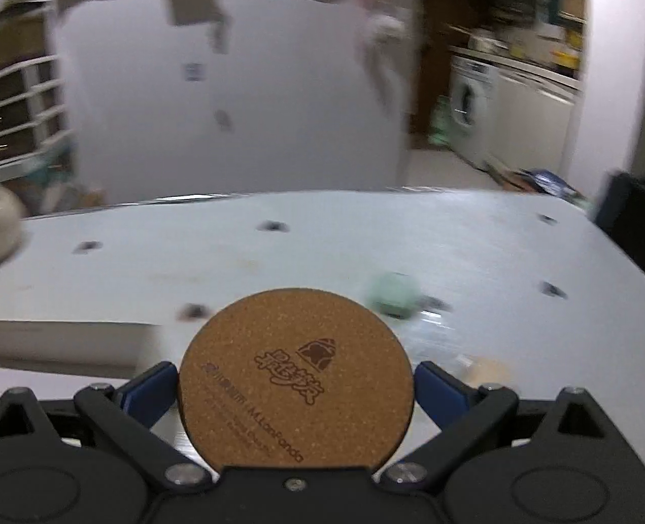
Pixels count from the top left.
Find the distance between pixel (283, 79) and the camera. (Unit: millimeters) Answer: About 1041 mm
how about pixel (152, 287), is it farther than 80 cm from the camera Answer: No
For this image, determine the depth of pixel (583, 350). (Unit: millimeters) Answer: About 300 mm
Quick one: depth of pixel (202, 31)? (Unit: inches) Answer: About 36.4 in
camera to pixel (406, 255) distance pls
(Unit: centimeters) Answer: About 42.7 cm
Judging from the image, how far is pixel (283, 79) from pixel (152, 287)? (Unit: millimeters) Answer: About 886 mm
